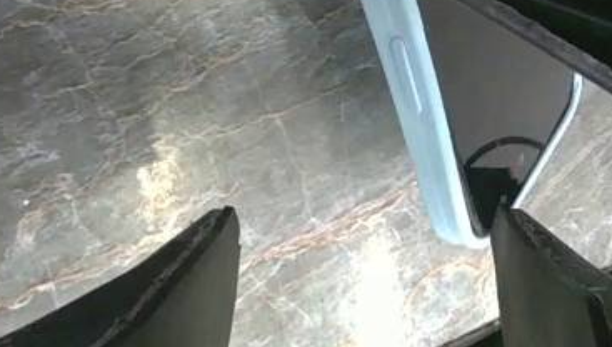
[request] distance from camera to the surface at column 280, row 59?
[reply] ~172 millimetres
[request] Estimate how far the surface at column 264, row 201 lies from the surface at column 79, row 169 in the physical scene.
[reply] ~47 millimetres
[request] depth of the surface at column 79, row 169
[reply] ~159 millimetres
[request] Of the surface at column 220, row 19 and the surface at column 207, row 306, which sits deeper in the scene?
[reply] the surface at column 220, row 19
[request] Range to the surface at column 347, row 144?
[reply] ~192 millimetres
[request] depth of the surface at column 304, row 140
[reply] ~185 millimetres
